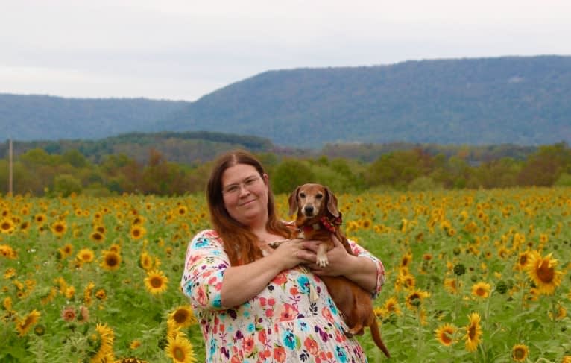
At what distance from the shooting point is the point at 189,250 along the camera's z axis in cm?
371

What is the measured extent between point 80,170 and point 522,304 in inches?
1958

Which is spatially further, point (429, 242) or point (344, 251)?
point (429, 242)

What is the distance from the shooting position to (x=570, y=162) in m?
47.0

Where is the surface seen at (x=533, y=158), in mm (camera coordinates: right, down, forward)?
(15518, -1447, 48625)

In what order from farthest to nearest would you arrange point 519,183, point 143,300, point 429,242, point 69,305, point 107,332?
point 519,183, point 429,242, point 143,300, point 69,305, point 107,332

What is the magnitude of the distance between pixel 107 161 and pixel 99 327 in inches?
2083

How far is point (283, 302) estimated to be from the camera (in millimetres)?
3455

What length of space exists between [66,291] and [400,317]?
2325 mm

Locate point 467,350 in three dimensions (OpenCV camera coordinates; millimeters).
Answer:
(1002, 934, 4285)

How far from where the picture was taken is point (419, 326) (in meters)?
4.36

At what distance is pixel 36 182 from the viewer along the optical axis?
44375 millimetres

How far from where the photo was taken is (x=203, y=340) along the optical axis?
218 inches

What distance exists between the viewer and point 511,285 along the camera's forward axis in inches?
205

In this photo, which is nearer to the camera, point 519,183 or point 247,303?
point 247,303

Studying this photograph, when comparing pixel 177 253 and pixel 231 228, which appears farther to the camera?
pixel 177 253

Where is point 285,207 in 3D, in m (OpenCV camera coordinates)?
(0.01, 0.57, 16.86)

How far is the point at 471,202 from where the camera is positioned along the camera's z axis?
16.8 meters

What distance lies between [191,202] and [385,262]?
8.45 m

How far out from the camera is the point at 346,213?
12.6 metres

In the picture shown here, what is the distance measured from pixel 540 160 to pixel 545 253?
4180cm

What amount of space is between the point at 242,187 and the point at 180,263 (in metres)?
3.20

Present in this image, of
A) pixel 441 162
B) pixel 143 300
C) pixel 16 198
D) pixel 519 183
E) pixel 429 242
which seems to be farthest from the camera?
pixel 441 162
